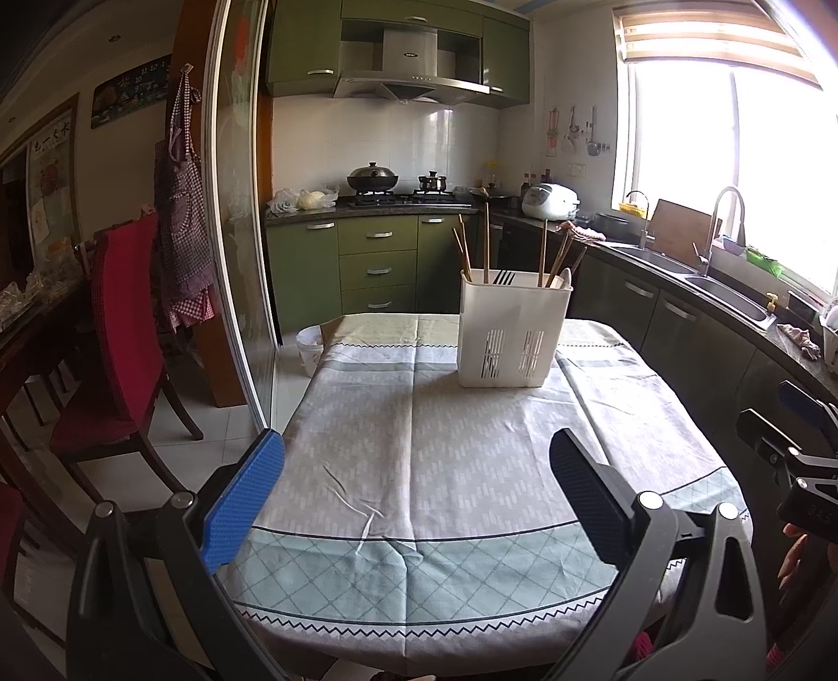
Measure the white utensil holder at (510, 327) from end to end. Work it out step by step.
Real size ≈ 16.4 cm
Opposite edges: (514, 272), (514, 386)
Size in pixels = 386 - 272 = 114 px
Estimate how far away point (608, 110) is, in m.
1.24
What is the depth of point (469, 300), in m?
0.39
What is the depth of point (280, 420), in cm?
134.9
